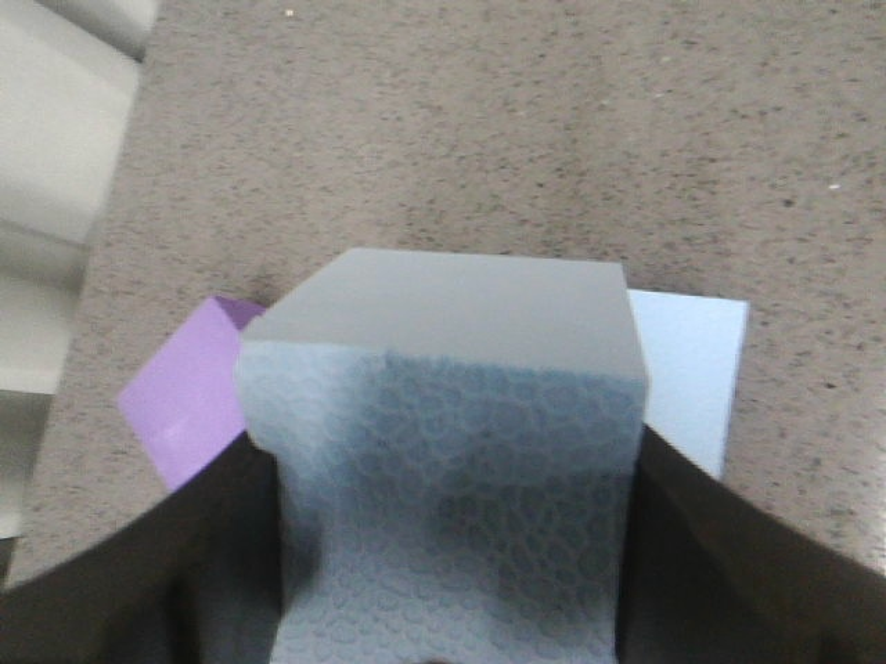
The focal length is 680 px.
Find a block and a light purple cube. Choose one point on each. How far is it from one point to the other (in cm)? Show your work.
Block: pixel (445, 401), depth ~ 9.1 cm
Light purple cube: pixel (180, 404), depth ~ 26.0 cm
Gap in the image plane ~ 10.4 cm
Depth gap = 26.0 - 9.1 = 16.9 cm
Total distance = sqrt(gap in the image plane**2 + depth gap**2) = sqrt(10.4**2 + 16.9**2) = 19.8 cm
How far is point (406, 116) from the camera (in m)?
0.317
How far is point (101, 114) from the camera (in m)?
0.374
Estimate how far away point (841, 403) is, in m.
0.234
